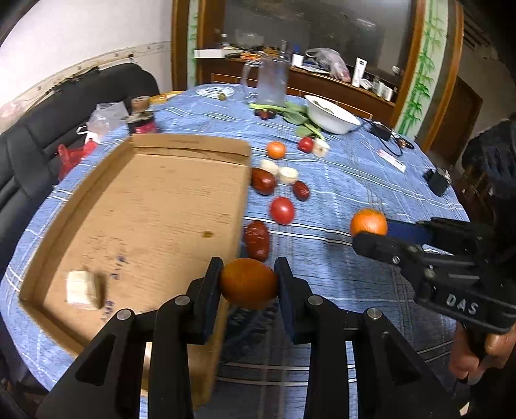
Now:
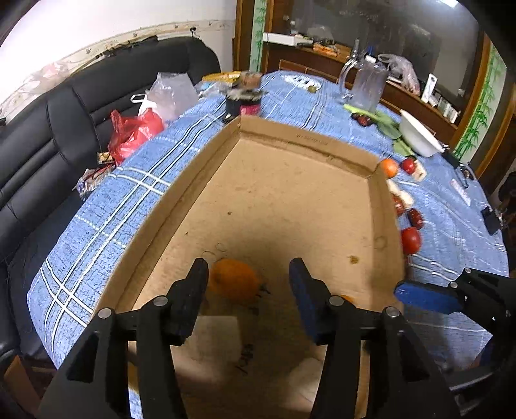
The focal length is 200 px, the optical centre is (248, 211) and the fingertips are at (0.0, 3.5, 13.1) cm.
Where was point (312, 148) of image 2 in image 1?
[188, 148]
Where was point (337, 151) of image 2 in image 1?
[208, 146]
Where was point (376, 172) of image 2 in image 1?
[247, 155]
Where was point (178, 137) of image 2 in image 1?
[92, 161]
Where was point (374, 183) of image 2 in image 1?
[247, 166]
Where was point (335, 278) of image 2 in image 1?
[184, 251]
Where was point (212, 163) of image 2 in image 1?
[106, 176]
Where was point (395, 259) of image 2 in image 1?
[236, 227]
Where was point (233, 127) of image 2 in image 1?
[125, 146]
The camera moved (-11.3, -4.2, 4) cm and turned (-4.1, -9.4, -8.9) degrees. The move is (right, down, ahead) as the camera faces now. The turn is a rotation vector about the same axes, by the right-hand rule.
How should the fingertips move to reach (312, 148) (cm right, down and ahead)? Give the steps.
In image 1: (188, 148)
Lens distortion: too large to triangulate
Depth ≈ 24.9 cm
Right of the camera ≈ 8.6 cm
Down from the camera ≈ -8.5 cm
From the fingertips = (right, down, depth) − fingertips = (8.6, -8.5, 24.9) − (0.0, 3.5, 13.1) = (8.6, -12.0, 11.8) cm
Between the fingers? no
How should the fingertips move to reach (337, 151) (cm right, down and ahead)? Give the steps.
In image 1: (208, 146)
Lens distortion: too large to triangulate
Depth ≈ 23.7 cm
Right of the camera ≈ 11.8 cm
Down from the camera ≈ -8.0 cm
From the fingertips = (right, down, depth) − fingertips = (11.8, -8.0, 23.7) − (0.0, 3.5, 13.1) = (11.8, -11.5, 10.6) cm
Between the fingers? no
